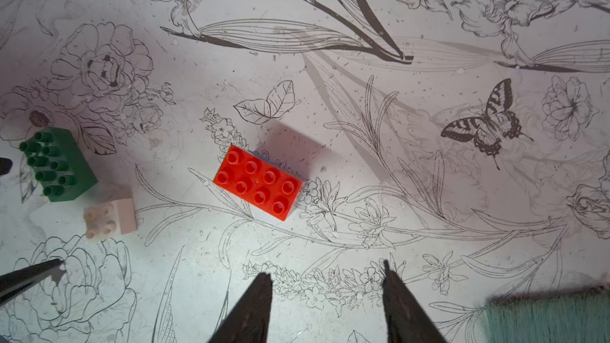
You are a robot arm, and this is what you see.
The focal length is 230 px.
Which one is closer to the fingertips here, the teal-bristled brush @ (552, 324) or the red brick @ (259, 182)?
red brick
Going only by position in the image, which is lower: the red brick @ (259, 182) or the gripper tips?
the gripper tips
